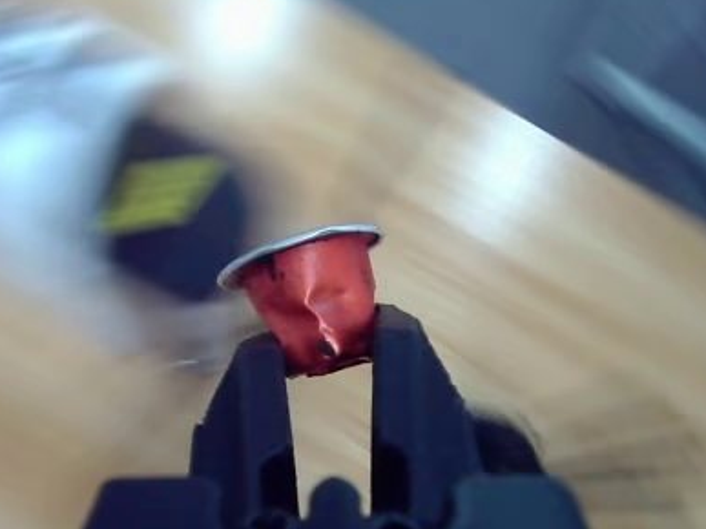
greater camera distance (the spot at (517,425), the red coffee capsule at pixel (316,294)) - The spot at (517,425)
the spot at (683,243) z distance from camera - 57.4 centimetres
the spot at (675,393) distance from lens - 49.8 centimetres
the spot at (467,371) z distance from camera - 45.7 centimetres
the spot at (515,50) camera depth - 170.1 centimetres
